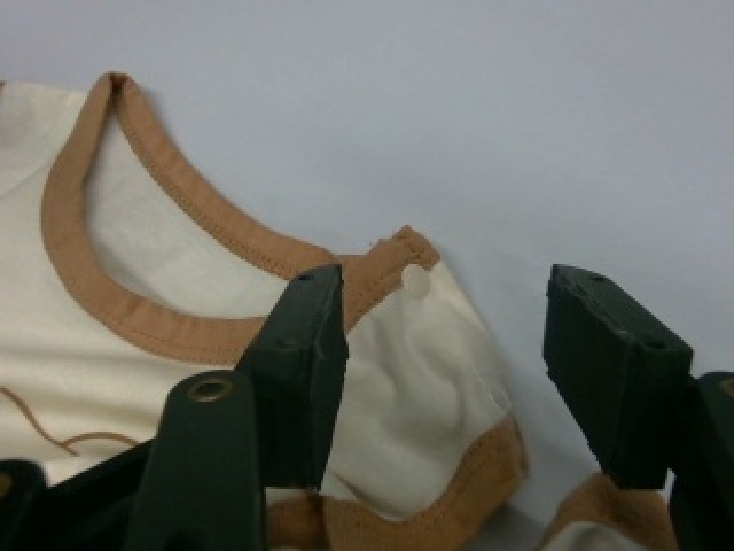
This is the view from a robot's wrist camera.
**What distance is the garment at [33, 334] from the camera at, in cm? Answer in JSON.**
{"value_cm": 13.4}

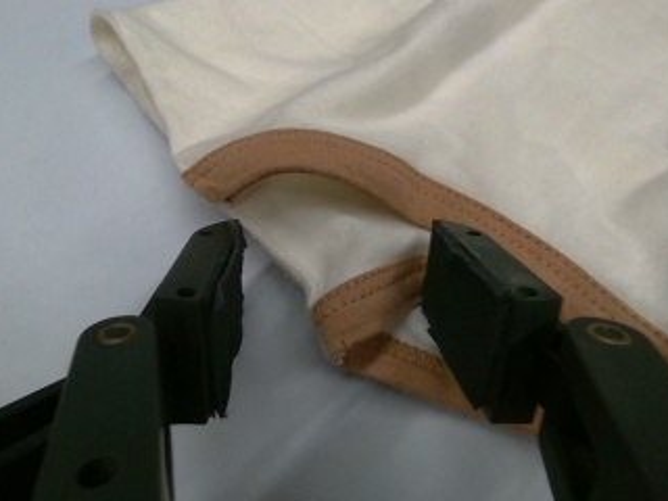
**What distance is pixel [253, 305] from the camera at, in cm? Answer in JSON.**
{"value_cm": 10.9}

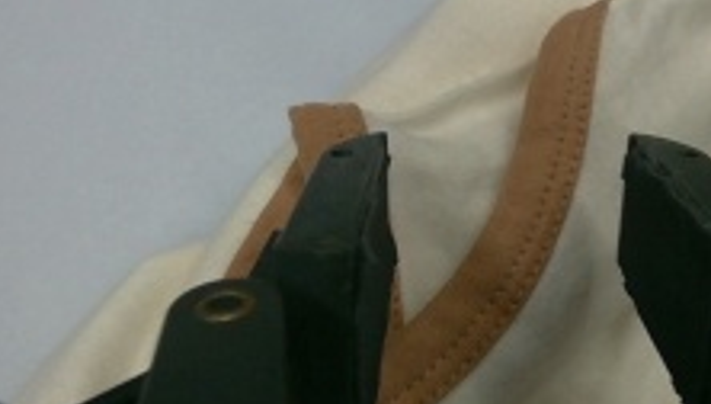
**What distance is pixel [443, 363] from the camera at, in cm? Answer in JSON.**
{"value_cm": 10.2}

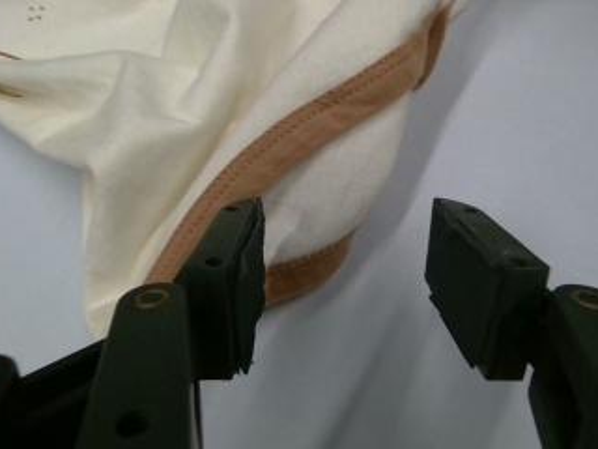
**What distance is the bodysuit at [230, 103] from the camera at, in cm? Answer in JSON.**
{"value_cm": 12.7}

